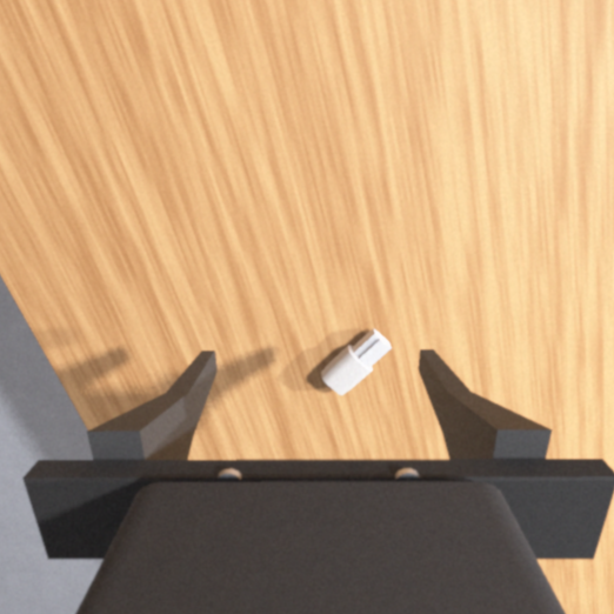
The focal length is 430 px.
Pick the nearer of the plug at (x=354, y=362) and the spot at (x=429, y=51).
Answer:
The spot at (x=429, y=51).
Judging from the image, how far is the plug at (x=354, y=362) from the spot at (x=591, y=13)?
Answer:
17.3 centimetres.
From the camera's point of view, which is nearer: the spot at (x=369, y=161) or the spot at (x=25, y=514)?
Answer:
The spot at (x=369, y=161).
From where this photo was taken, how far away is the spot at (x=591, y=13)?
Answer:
16.8 centimetres.
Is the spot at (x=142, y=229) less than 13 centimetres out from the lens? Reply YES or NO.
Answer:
NO.
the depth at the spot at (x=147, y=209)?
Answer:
20.0 centimetres.
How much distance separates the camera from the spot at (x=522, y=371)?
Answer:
22.8 centimetres.
